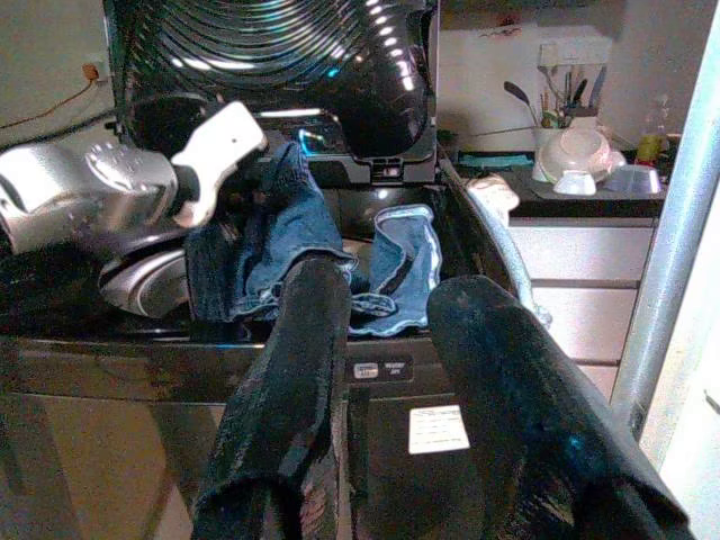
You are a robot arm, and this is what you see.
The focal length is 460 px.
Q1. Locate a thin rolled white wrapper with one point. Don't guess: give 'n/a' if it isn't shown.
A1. n/a

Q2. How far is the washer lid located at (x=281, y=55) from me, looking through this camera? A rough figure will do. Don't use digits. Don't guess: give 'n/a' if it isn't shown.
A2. fifty-eight centimetres

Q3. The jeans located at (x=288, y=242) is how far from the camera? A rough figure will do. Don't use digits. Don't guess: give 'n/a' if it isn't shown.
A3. forty-seven centimetres

